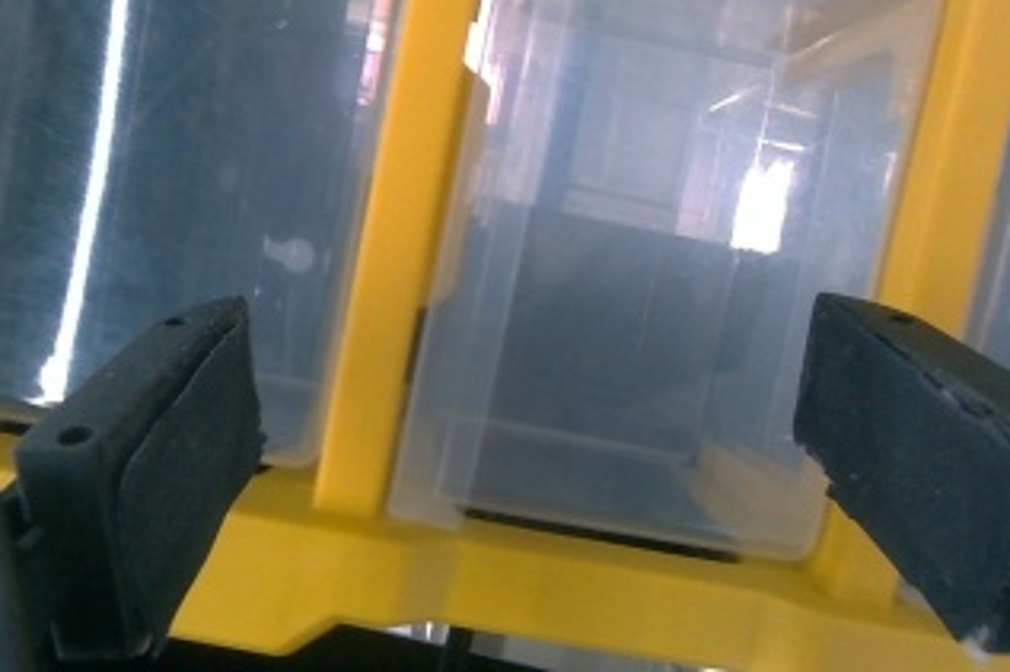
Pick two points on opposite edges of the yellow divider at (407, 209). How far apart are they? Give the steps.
Actual span: about 1.2 cm
Opposite edges: (371, 202), (440, 216)
Span in pixels = sqrt((440 - 371)^2 + (216 - 202)^2) = 70 px
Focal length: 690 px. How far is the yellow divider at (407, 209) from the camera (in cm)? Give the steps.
Depth = focal length * actual span / span in pixels = 690 * 1.2 / 70 = 11.8 cm
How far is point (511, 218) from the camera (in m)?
0.121
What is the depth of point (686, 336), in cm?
12.8
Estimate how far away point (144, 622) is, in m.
0.067
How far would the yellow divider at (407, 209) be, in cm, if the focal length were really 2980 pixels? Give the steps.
Depth = focal length * actual span / span in pixels = 2980 * 1.2 / 70 = 51.1 cm
